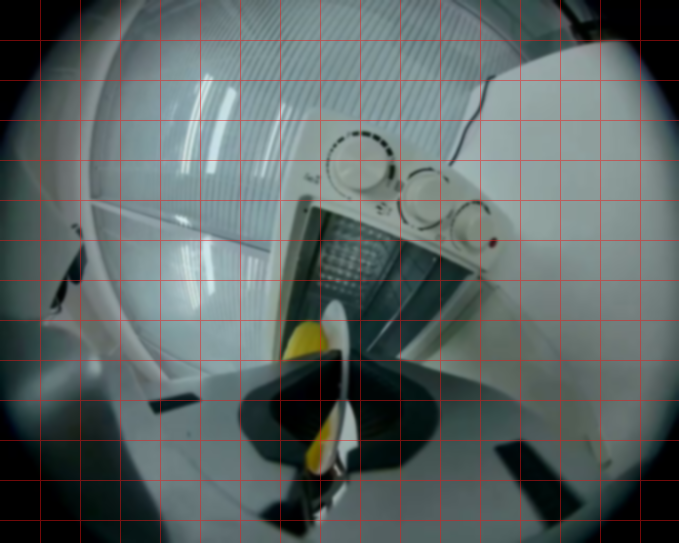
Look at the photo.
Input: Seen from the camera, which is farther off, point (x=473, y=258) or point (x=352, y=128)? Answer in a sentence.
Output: In this photo, of point (x=473, y=258) and point (x=352, y=128), the more distant one is point (x=473, y=258).
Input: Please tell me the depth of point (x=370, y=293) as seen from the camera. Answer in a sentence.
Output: Seen from the camera, point (x=370, y=293) lies at a depth of 48 cm.
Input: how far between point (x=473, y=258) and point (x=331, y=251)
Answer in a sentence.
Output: In the real scene, point (x=473, y=258) and point (x=331, y=251) are separated by 32 cm, point to point.
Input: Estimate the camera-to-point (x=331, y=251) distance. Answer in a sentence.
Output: The estimated depth of point (x=331, y=251) from the camera is 42 cm.
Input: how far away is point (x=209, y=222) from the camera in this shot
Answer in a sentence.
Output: From the viewpoint of this photo, point (x=209, y=222) is 40 cm away.
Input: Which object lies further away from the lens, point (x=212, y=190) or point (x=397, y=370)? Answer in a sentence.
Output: Of point (x=212, y=190) and point (x=397, y=370), the camera is farther from point (x=212, y=190).
